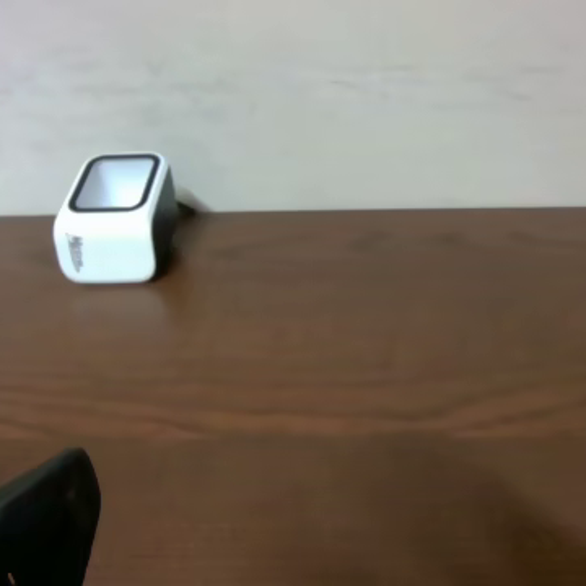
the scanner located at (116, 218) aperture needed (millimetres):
106
